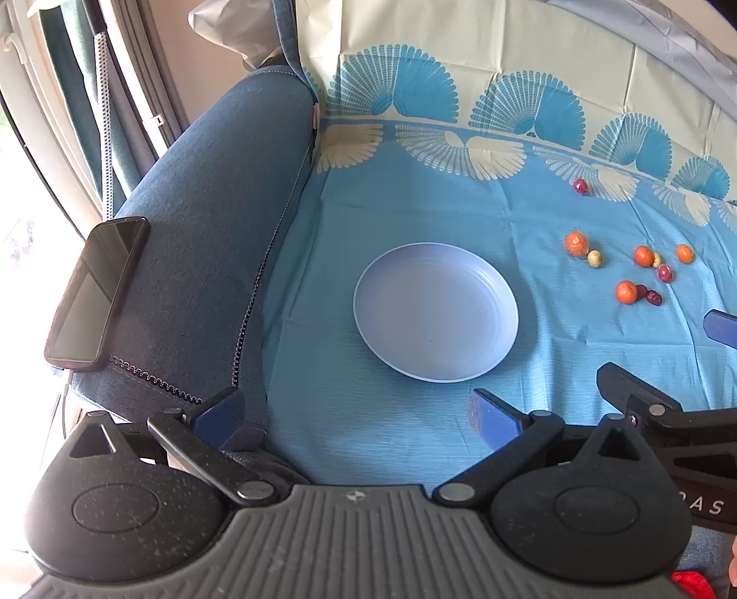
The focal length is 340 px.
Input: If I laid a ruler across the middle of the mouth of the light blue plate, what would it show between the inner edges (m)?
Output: roughly 0.183 meters
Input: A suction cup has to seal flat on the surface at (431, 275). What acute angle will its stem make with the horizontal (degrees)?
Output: roughly 85°
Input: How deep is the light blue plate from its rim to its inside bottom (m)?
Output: roughly 0.018 meters
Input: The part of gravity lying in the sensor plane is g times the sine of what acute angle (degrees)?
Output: roughly 35°
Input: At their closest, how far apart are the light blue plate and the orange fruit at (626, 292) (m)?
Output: roughly 0.189 meters
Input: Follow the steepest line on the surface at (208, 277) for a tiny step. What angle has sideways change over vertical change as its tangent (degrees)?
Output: roughly 27°
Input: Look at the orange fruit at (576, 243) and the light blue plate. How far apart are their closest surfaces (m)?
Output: roughly 0.149 meters
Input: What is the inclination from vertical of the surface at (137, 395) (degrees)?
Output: roughly 50°
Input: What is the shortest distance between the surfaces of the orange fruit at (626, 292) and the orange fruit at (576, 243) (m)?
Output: roughly 0.070 meters
